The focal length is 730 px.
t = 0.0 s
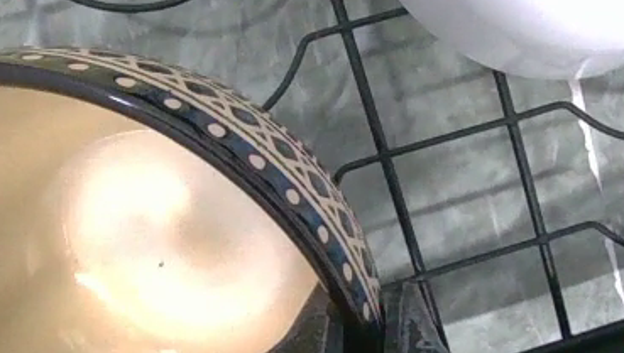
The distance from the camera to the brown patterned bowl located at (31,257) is 16 centimetres.
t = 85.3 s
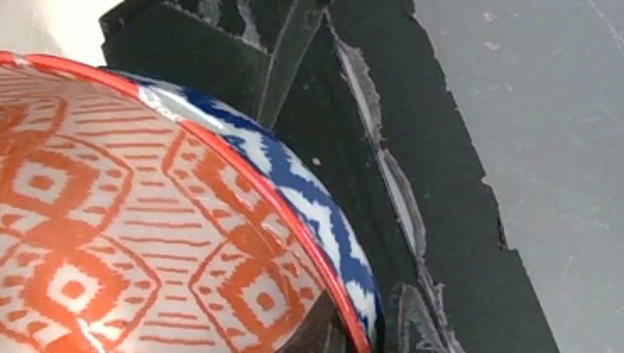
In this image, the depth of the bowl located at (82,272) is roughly 16 centimetres.
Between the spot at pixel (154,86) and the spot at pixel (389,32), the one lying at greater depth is the spot at pixel (389,32).
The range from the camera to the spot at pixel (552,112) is 41 centimetres.
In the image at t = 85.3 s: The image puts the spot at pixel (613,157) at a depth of 41 centimetres.
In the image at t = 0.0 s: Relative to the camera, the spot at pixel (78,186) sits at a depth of 16 centimetres.
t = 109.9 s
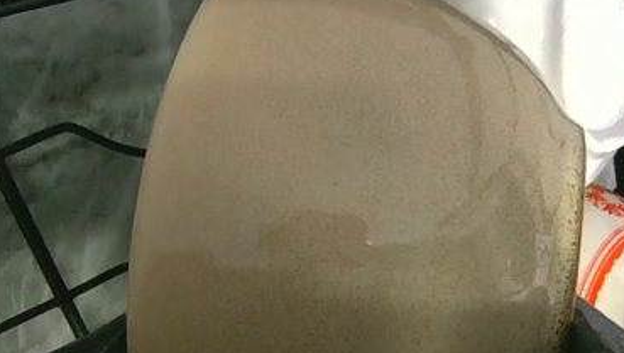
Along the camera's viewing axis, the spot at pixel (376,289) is 10 centimetres out.
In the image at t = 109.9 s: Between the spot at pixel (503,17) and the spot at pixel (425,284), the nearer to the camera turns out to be the spot at pixel (425,284).
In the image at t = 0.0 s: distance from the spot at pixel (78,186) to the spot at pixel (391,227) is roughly 10 centimetres
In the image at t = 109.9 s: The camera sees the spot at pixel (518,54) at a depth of 11 centimetres.
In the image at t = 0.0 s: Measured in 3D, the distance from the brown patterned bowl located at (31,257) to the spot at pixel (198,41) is 8 centimetres.
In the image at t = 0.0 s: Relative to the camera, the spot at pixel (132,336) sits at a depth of 17 centimetres.
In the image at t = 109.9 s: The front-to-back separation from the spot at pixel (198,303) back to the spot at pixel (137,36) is 10 centimetres.
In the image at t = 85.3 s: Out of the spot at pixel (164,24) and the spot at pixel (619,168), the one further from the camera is the spot at pixel (619,168).
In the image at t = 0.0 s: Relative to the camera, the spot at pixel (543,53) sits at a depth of 17 centimetres.
